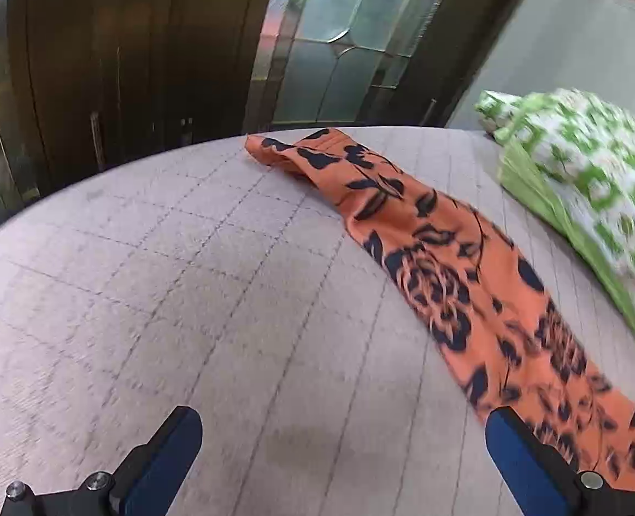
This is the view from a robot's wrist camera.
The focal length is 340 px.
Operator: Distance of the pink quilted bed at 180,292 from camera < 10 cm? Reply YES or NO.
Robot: NO
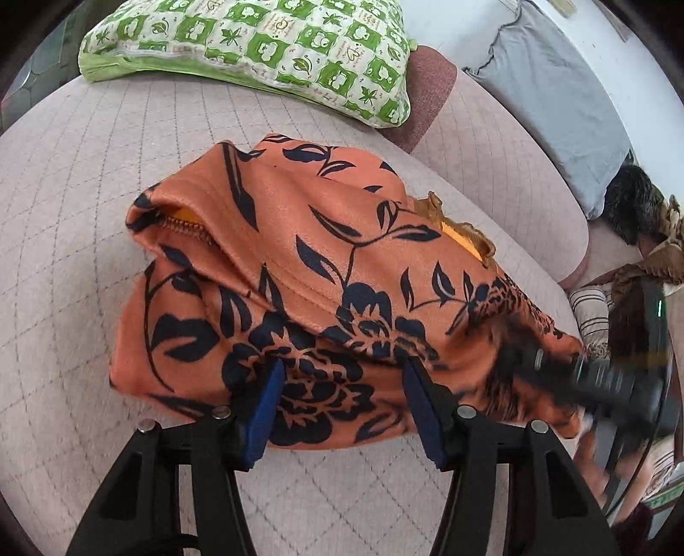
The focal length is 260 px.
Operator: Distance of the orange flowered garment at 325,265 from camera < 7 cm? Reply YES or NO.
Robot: NO
